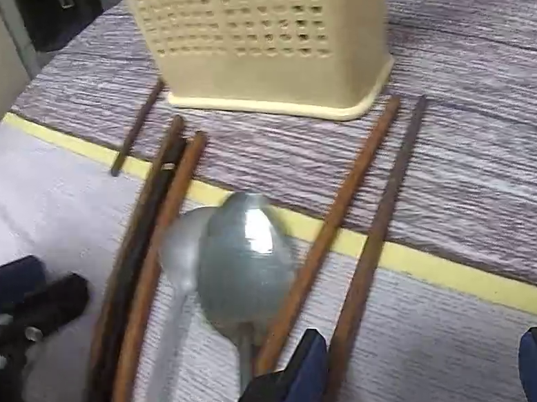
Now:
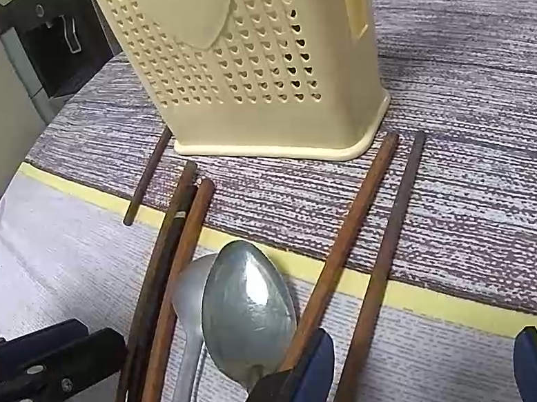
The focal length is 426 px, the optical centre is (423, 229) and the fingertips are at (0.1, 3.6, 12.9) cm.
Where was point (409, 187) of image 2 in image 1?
[409, 150]
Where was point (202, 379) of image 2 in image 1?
[187, 338]
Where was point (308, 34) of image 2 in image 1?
out of view
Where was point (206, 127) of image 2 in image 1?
[203, 78]
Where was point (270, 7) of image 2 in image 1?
out of view
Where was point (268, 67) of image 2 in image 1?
[277, 19]
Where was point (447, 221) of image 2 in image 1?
[449, 187]
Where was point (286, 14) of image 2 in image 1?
out of view
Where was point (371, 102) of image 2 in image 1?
[375, 65]
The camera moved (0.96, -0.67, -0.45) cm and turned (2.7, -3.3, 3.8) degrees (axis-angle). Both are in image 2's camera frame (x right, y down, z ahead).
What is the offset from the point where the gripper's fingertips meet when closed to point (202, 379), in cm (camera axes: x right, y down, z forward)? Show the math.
In image 1: (187, 338)
Lens distortion: too large to triangulate
Estimated depth: about 13.9 cm
Right of the camera: about -8.4 cm
Down from the camera: about 5.7 cm
From the fingertips = (right, down, depth) - fingertips = (-8.4, 5.7, 13.9) - (0.1, 3.6, 12.9) = (-8.5, 2.1, 1.0) cm
Would the fingertips close on that exact spot? no
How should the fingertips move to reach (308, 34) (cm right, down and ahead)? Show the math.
In image 1: out of view, so can't triangulate
Estimated depth: about 15.4 cm
Right of the camera: about -4.6 cm
Down from the camera: about -7.9 cm
From the fingertips = (right, down, depth) - fingertips = (-4.6, -7.9, 15.4) - (0.1, 3.6, 12.9) = (-4.7, -11.5, 2.5) cm
Would the fingertips close on that exact spot? no
